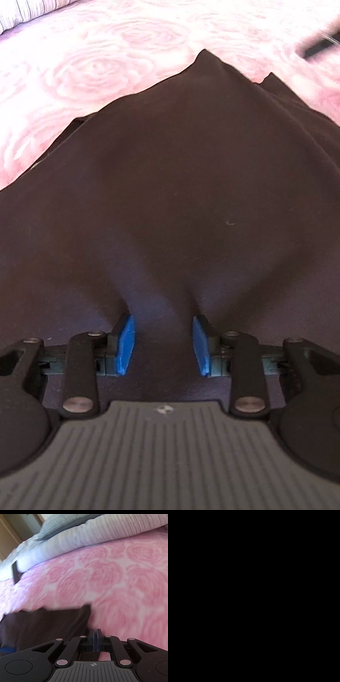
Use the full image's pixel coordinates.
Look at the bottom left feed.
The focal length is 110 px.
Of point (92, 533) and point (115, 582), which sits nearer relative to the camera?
point (115, 582)

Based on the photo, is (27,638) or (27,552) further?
(27,552)

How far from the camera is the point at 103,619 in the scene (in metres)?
0.211

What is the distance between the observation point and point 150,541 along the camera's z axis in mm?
281

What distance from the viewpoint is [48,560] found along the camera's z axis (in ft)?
1.646

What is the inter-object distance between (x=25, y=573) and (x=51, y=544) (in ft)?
0.879

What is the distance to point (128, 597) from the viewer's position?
0.702ft

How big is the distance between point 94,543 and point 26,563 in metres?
0.388

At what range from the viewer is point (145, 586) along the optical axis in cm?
21.0

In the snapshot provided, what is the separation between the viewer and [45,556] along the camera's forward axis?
474 millimetres

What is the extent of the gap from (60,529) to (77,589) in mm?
336

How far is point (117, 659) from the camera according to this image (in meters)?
0.055

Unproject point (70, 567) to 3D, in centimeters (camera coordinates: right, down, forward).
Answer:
(-5.0, -10.7, 37.1)

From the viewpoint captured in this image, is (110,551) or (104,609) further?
(110,551)

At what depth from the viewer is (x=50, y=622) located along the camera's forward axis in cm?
25.8

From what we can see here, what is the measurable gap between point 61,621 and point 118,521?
1.252 feet

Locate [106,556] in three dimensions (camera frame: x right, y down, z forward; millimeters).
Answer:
(71, -135, 323)

